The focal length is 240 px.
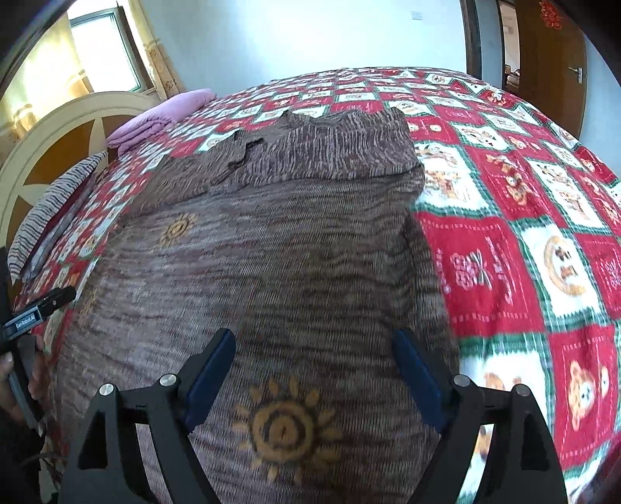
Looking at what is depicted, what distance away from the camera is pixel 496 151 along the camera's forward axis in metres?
0.185

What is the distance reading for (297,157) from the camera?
22.6 cm

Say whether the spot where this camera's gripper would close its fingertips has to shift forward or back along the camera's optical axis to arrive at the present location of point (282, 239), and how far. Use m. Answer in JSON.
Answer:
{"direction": "forward", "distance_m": 0.039}

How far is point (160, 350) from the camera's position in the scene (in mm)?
129

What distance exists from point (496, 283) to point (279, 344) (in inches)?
5.11

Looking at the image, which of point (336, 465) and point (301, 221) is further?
point (301, 221)

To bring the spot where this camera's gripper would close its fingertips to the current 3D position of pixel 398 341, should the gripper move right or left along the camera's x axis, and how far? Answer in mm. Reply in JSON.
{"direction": "right", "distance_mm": 38}

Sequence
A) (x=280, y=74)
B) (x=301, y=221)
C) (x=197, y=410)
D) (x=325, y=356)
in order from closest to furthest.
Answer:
(x=197, y=410)
(x=325, y=356)
(x=301, y=221)
(x=280, y=74)

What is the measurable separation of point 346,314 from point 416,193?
108 millimetres

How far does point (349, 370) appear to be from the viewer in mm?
103

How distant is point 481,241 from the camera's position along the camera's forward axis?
0.126m

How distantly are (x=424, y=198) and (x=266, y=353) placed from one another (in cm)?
15.3

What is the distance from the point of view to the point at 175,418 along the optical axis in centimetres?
5.0

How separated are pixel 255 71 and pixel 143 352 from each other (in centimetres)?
196.1

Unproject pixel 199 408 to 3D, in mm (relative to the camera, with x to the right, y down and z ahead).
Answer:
(-40, 51, 64)

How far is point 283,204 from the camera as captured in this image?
19.5 cm

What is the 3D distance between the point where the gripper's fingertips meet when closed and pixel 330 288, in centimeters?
2.5

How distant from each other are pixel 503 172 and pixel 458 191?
0.077 m

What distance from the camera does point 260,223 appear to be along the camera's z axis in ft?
0.614

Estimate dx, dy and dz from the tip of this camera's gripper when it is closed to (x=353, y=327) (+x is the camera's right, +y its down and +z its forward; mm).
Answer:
(20, -4, -13)

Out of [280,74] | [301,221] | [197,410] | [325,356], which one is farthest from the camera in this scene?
[280,74]

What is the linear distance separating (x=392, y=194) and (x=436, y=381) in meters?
0.140

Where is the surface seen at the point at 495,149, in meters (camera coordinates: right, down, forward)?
(0.216, -0.137, 0.188)

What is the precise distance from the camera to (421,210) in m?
0.152

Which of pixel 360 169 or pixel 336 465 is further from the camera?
pixel 360 169

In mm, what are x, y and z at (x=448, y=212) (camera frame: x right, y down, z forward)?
(98, -38, 147)

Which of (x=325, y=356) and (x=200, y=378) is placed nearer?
(x=200, y=378)
